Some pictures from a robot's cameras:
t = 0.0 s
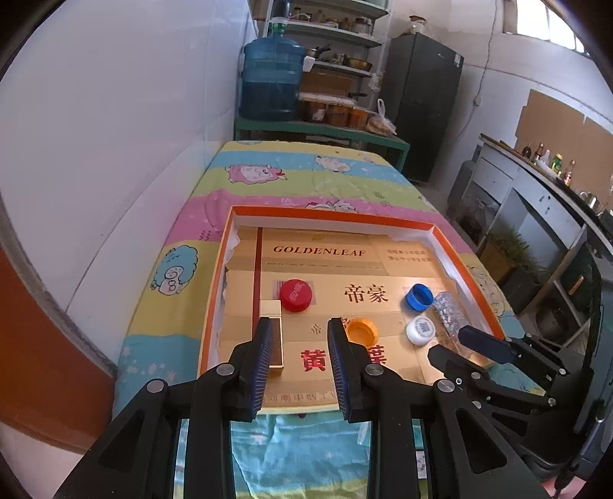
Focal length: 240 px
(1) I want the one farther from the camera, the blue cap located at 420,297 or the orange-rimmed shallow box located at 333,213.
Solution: The orange-rimmed shallow box.
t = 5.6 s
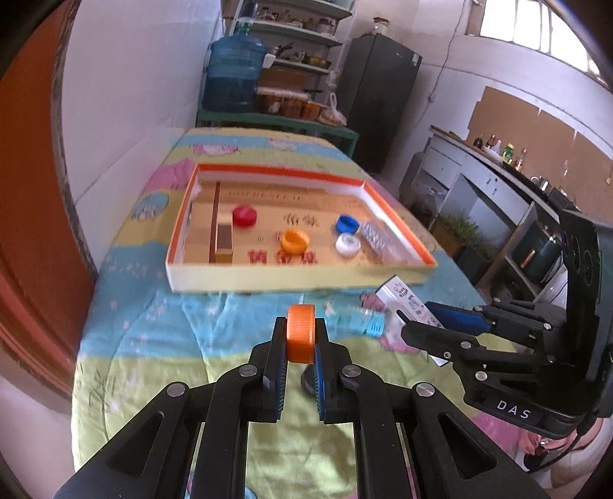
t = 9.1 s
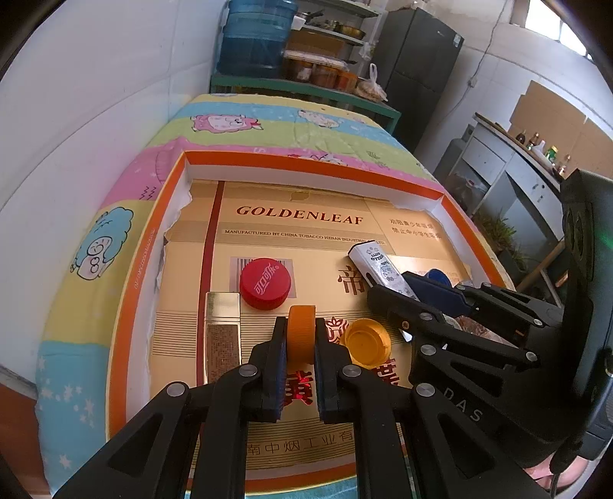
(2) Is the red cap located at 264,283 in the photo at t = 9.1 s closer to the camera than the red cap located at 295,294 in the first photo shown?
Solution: Yes.
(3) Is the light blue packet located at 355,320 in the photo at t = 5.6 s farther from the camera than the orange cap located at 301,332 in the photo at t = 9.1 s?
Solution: Yes.
